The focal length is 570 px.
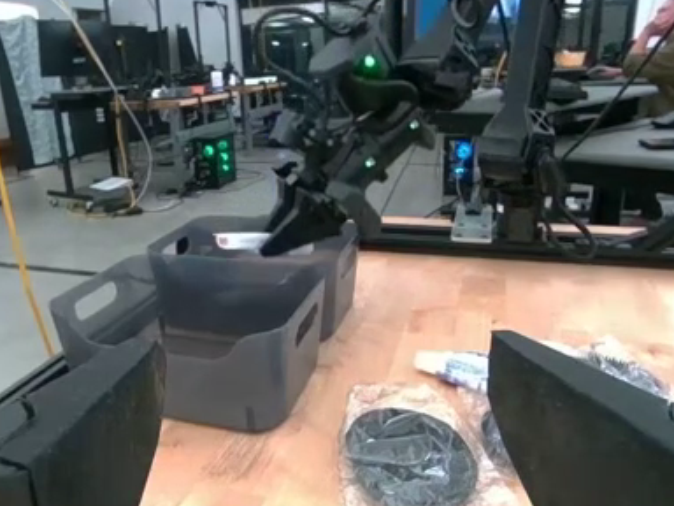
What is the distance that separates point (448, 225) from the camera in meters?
0.838

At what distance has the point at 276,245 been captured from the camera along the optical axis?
567 millimetres

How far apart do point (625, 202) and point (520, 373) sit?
4.031 ft

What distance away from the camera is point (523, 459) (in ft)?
0.317

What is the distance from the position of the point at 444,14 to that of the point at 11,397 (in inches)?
21.39

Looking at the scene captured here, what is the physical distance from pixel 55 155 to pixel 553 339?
4.663m

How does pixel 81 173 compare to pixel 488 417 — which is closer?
pixel 488 417

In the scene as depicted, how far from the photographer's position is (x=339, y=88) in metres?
0.522

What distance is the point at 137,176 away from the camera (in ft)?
14.525

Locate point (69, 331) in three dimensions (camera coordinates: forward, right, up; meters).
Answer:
(0.419, -0.207, -0.061)

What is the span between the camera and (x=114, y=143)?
4.222 metres

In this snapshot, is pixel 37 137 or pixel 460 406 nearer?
pixel 460 406

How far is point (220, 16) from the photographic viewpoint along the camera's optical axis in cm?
506.4

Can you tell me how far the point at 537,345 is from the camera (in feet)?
0.333

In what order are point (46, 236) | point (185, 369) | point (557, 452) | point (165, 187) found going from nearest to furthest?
point (557, 452) → point (185, 369) → point (46, 236) → point (165, 187)

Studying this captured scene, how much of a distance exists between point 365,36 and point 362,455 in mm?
367

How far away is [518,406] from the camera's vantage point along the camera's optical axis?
0.098m

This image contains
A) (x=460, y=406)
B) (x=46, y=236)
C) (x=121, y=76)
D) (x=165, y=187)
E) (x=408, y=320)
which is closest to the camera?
(x=460, y=406)

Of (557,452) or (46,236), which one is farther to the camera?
(46,236)

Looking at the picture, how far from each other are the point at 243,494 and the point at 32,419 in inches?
12.25

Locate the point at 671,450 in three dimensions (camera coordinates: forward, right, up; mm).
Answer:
(68, 37, -22)

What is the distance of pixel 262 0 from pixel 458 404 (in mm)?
5219

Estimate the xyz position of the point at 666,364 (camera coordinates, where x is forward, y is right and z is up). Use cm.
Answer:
(49.7, 26.8, -9.2)
